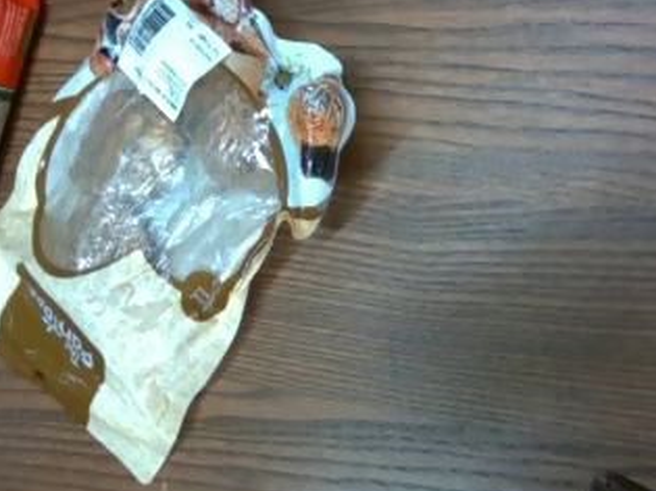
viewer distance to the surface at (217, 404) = 31.2 cm
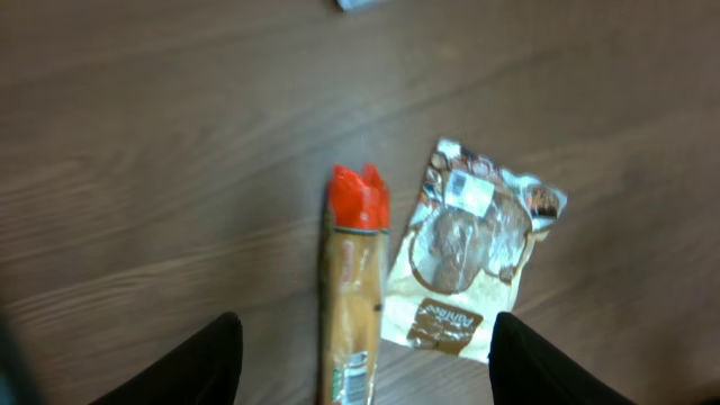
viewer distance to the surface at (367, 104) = 40.7 cm
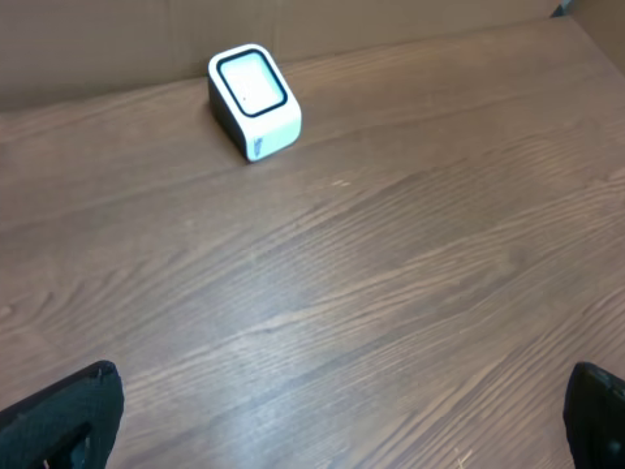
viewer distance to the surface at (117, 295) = 48.1 cm
